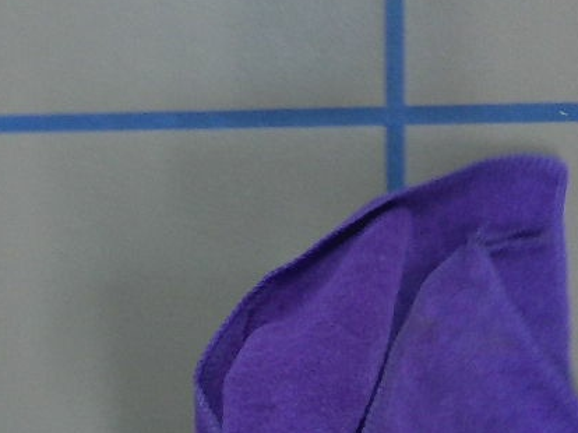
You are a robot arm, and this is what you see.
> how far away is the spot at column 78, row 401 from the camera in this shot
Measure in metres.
0.372 m
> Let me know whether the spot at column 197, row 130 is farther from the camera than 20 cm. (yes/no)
Yes
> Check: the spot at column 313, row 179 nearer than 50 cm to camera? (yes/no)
Yes
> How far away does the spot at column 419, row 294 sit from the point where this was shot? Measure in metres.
0.306 m
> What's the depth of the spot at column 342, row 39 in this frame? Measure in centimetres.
37.0 cm
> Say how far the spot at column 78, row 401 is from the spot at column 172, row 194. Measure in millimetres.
136 mm
